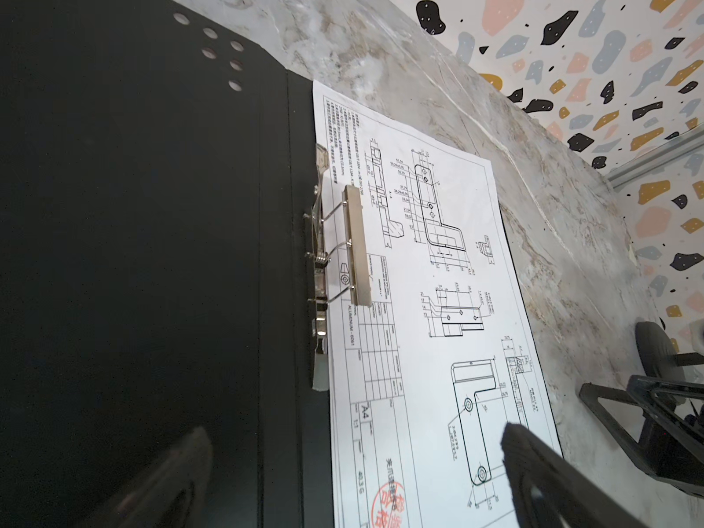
Give the red round stamp's coordinates in the camera frame, in cm, with axes x right, y down, z forward.
(1.8, 11.0, 15.5)
